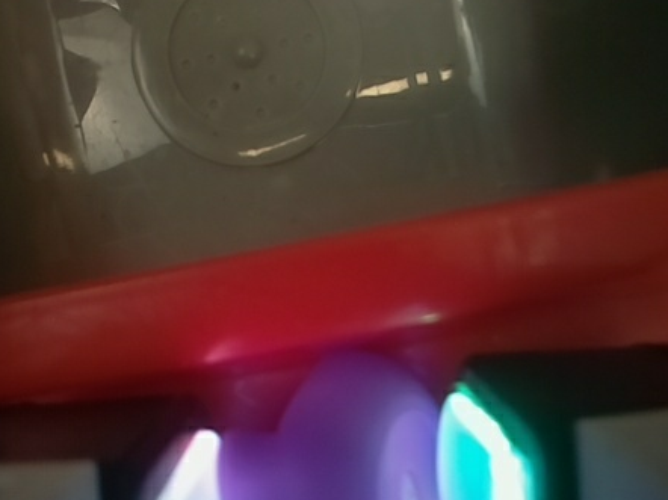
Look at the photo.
Operator: Find the depth of pixel column 174, row 103. [mm] Just the number.
Robot: 124
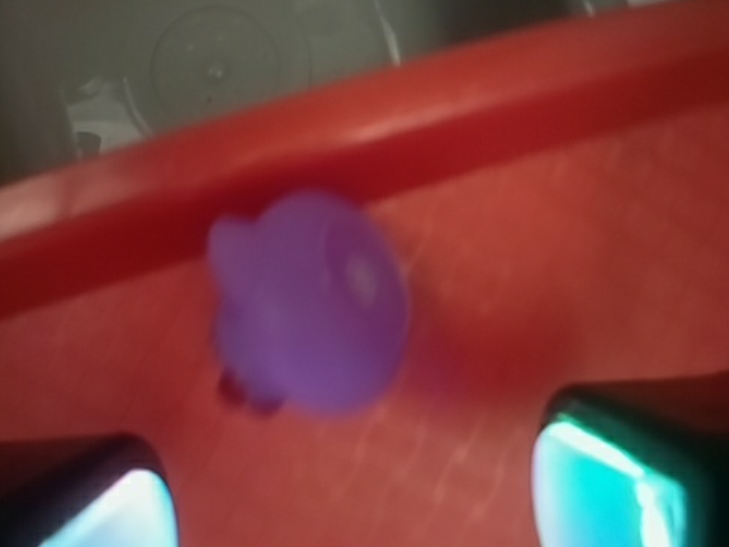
Operator: Find the depth of pixel column 460, row 178. [mm] Just the number.
Robot: 89
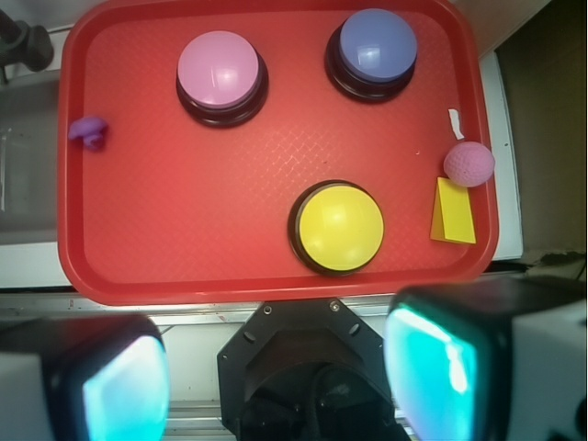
Operator: Find the depth of pixel column 376, row 313. [mm] Just the number.
Robot: 283
